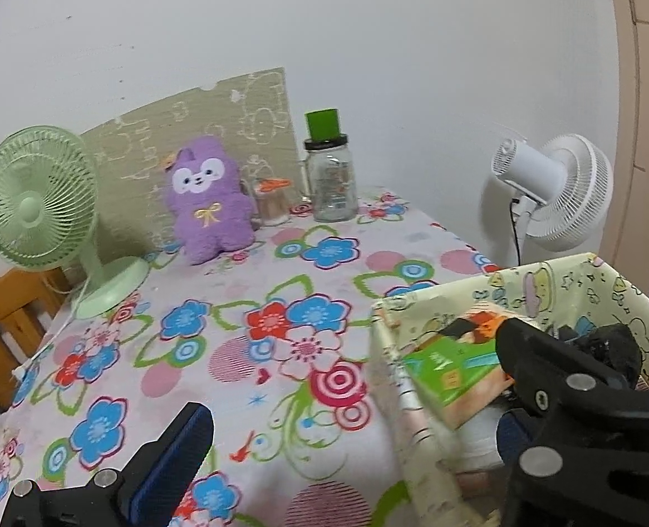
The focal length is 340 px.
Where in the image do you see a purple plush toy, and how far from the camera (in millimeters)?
[209, 203], 524 millimeters

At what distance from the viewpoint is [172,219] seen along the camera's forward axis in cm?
63.7

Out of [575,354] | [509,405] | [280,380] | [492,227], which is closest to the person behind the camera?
[575,354]

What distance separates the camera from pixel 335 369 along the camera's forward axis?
0.295 metres

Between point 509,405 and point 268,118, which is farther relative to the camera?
point 268,118

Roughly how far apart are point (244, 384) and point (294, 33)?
1.961 feet

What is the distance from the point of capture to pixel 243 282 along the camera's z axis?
459mm

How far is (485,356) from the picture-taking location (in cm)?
15.9

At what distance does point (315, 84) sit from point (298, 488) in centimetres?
64.1

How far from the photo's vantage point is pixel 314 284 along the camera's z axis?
0.422 m

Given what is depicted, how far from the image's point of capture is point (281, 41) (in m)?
0.543

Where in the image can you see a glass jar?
(332,181)

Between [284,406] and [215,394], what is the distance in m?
0.072

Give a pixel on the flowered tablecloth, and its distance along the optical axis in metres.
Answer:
(260, 263), 0.496 metres

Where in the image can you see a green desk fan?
[44,197]

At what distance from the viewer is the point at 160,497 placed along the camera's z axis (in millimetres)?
67

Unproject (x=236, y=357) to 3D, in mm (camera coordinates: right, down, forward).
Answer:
(-90, 93, 331)

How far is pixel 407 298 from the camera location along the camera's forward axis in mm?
206

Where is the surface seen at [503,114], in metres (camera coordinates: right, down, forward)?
(0.428, -0.386, 0.710)

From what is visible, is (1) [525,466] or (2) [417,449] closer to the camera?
(1) [525,466]

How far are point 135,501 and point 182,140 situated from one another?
636mm
